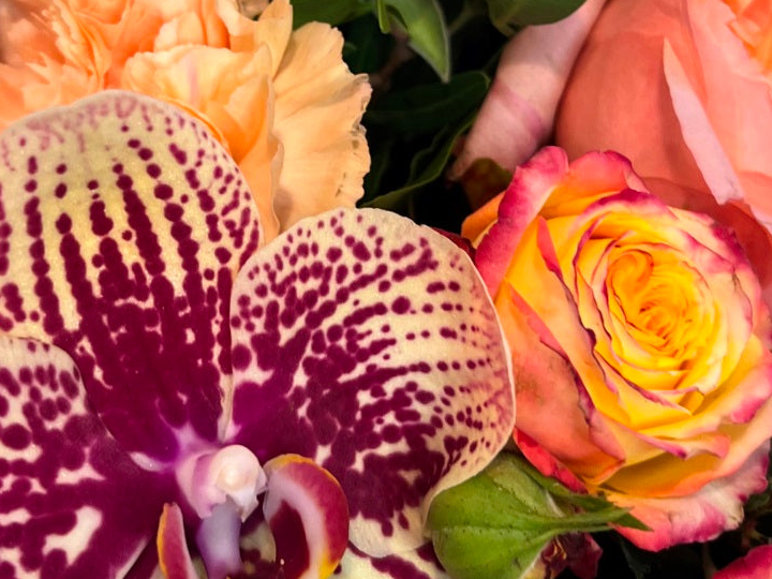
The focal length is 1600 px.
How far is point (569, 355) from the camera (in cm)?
19.1
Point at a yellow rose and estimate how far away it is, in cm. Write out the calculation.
Position in the image: (633, 344)
Edge pixels: (536, 159), (728, 525)
Apparent size = √((728 - 536)² + (525 - 159)²) = 413 px
True size ≈ 5.0 cm
Distance = focal length × true size / apparent size = 1600 × 5.0 / 413 = 19.4 cm
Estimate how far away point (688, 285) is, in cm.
19.3
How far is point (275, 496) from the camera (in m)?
0.177
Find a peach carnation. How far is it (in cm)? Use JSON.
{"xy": [161, 52], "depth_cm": 19.2}
